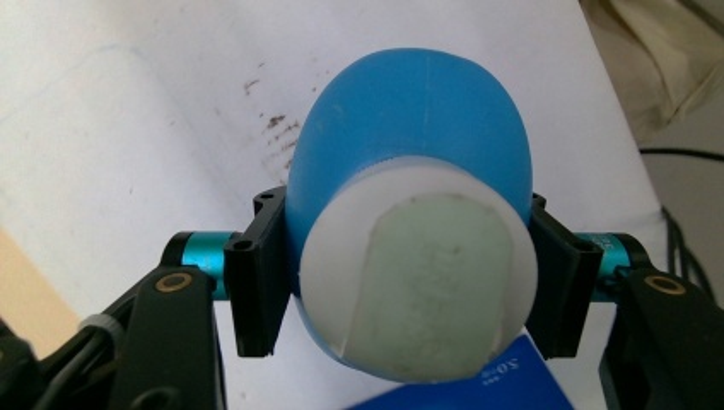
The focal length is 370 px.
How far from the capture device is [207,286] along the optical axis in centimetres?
7.0

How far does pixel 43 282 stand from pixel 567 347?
0.418 metres

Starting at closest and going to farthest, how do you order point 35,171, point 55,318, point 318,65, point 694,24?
point 318,65 → point 35,171 → point 55,318 → point 694,24

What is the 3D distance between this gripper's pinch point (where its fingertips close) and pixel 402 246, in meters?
0.054

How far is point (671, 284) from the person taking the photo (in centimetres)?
7.0

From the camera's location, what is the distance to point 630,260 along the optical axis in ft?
0.258

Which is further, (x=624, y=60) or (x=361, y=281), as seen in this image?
(x=624, y=60)

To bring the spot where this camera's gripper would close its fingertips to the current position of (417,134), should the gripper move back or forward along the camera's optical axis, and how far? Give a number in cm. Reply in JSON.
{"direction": "back", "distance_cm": 3.7}

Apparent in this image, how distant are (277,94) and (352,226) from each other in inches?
9.77

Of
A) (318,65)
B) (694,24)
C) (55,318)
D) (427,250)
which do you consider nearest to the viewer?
(427,250)

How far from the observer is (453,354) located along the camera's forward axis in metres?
0.064

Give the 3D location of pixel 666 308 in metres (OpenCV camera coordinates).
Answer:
(0.052, 0.018, 0.063)

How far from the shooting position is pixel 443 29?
10.69 inches

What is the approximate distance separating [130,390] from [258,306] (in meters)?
0.031

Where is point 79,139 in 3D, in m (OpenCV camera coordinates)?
(-0.230, -0.054, 0.298)

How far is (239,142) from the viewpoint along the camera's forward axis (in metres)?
0.295

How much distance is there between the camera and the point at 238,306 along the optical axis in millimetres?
77

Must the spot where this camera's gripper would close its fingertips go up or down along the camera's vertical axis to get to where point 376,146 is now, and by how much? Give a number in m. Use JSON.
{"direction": "up", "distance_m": 0.020}

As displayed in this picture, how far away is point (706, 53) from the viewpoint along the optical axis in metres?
0.383

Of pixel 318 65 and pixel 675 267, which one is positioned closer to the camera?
pixel 318 65

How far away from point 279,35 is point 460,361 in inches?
10.69

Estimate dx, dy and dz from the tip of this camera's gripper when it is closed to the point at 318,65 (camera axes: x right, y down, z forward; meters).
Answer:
(-0.043, -0.113, 0.165)

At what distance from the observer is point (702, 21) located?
0.376 metres

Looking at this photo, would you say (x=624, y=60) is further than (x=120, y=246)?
Yes

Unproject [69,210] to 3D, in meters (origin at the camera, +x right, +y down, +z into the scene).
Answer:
(-0.251, 0.005, 0.314)

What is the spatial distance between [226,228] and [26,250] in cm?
18.2

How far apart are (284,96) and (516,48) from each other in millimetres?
178
